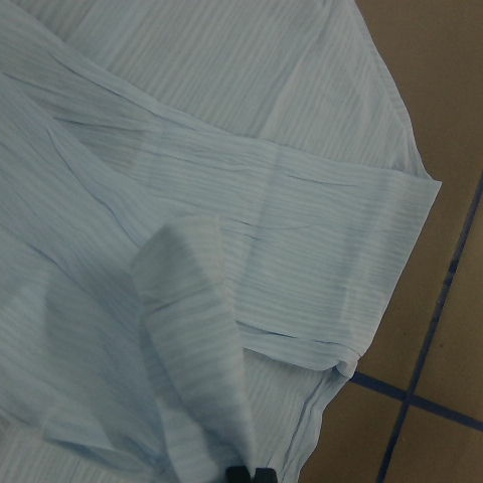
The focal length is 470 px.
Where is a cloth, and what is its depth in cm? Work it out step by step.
Pixel: (100, 244)
Opposite edges: (38, 426), (163, 104)
Apparent size = √((163 - 38)² + (426 - 104)²) = 345 px
True size ≈ 19.3 cm
Depth = focal length × true size / apparent size = 470 × 19.3 / 345 = 26.3 cm
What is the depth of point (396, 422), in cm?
41.9
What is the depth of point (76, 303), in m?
0.252
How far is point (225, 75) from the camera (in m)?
0.309
